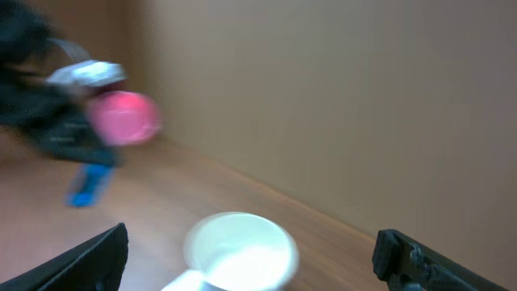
the pink scoop at <123, 111> lateral offset from jaws: left 17.6 centimeters
tool tip to the pink scoop at <123, 111> along axis: 25.7 centimeters
